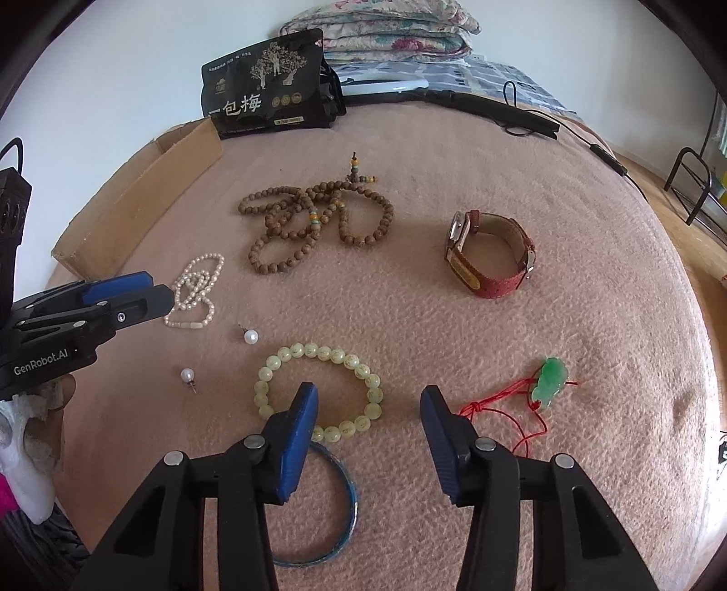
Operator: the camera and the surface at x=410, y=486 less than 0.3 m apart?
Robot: Yes
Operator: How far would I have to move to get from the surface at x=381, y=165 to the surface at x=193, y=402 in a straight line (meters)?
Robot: Estimated: 0.247 m.
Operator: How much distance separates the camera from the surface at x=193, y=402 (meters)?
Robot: Somewhere near 0.137 m.
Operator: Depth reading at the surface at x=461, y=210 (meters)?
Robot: The depth is 0.192 m.
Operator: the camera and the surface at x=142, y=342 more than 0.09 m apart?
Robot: Yes
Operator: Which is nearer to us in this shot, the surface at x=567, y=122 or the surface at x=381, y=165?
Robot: Looks like the surface at x=381, y=165.
